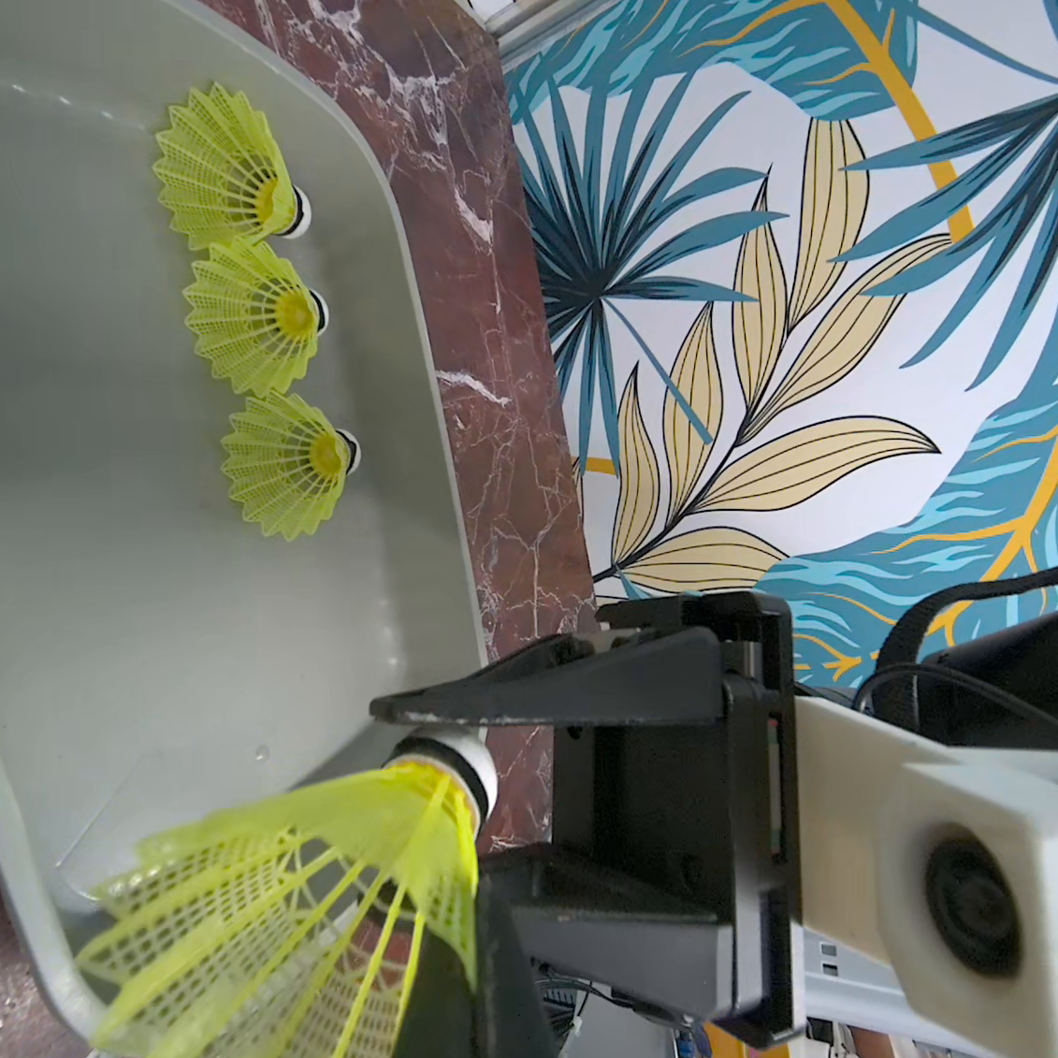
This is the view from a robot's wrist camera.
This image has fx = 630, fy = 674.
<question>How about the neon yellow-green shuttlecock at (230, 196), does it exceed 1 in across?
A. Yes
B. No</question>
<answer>A. Yes</answer>
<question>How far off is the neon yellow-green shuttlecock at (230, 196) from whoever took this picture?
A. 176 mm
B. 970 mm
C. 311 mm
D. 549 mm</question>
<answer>C. 311 mm</answer>
